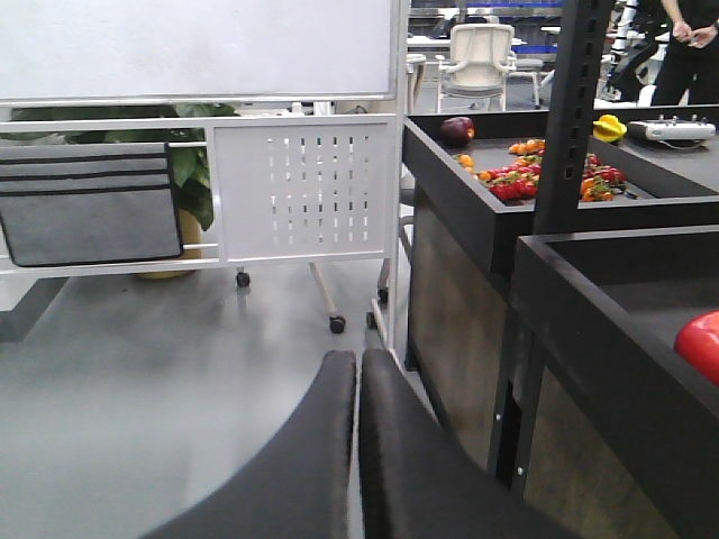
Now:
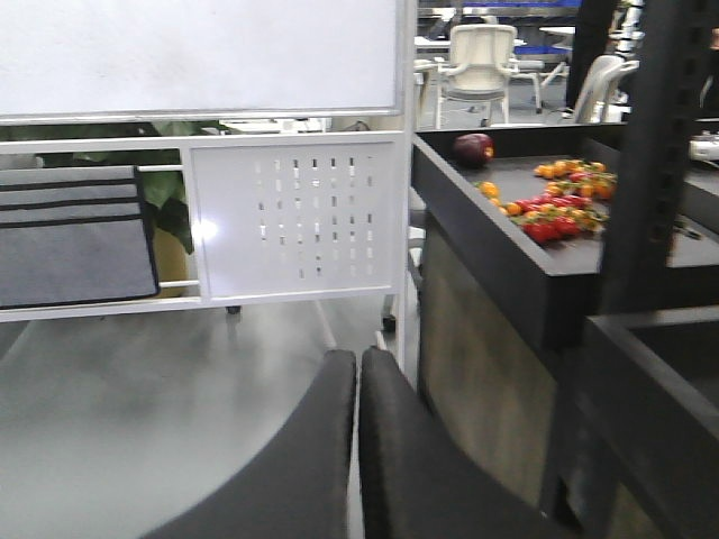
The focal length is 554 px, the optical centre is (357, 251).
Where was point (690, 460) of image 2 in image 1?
[572, 318]
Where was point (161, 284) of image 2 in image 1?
[184, 246]
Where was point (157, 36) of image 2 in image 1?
[187, 31]
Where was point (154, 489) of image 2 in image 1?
[177, 424]
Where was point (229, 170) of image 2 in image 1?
[245, 146]
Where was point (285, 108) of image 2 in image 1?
[295, 93]
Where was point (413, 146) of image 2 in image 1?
[404, 127]
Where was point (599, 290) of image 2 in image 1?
[532, 222]
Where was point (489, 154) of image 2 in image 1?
[470, 135]
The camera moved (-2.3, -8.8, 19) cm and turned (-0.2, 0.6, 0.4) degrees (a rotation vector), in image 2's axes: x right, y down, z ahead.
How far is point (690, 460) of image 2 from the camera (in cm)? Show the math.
Same point in image 1: (572, 318)
Lens distortion: small
With the camera's turn undone = (572, 318) rotated by (0.2, -0.6, -0.4) degrees = (566, 314)
Parallax in y = 314 − 460 = -146 px
Pixels from centre = 314 − 251 = 63 px
Depth = (focal length × move down − pixels from centre × move ahead) ÷ parallax = (554 × (-8.8) − 63 × 19) ÷ (-146) = (-4875.2 − 1197) ÷ (-146) = -6072.2 ÷ (-146) = 41.6 cm
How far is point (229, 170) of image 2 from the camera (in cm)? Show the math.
Same point in image 1: (245, 146)
Lens distortion: small
With the camera's turn undone = (245, 146) rotated by (0.2, -0.6, -0.4) degrees = (238, 145)
Parallax in y = 145 − 170 = -25 px
Pixels from centre = 145 − 251 = -106 px
Depth = (focal length × move down − pixels from centre × move ahead) ÷ parallax = (554 × (-8.8) − (-106) × 19) ÷ (-25) = (-4875.2 − (-2014)) ÷ (-25) = -2861.2 ÷ (-25) = 114.4 cm
